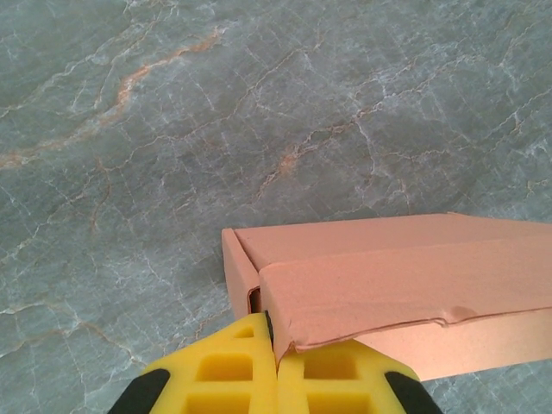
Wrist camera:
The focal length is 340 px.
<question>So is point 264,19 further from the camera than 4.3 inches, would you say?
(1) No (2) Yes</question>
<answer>2</answer>
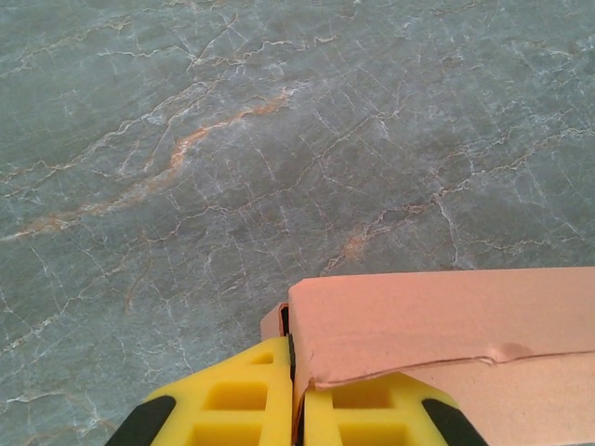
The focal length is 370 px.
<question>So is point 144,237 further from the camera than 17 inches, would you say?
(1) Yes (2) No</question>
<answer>2</answer>
